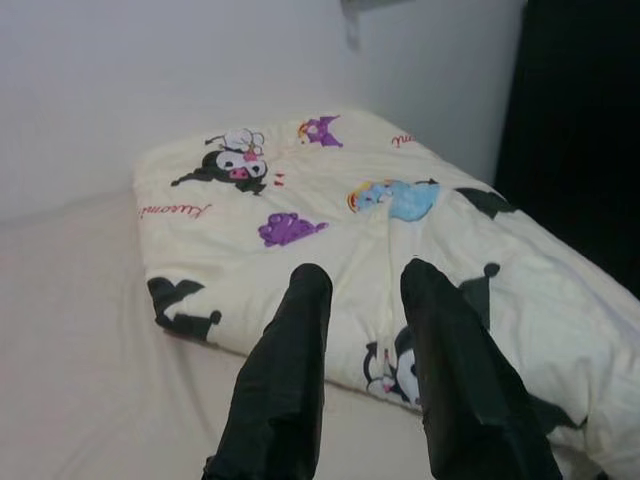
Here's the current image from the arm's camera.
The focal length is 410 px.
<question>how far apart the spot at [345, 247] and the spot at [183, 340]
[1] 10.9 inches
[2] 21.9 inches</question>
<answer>1</answer>
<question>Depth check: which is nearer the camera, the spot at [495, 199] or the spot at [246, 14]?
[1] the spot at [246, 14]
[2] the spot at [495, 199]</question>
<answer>2</answer>
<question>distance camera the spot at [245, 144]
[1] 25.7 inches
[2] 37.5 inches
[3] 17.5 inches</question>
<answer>2</answer>
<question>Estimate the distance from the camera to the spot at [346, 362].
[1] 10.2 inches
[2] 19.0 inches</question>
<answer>2</answer>
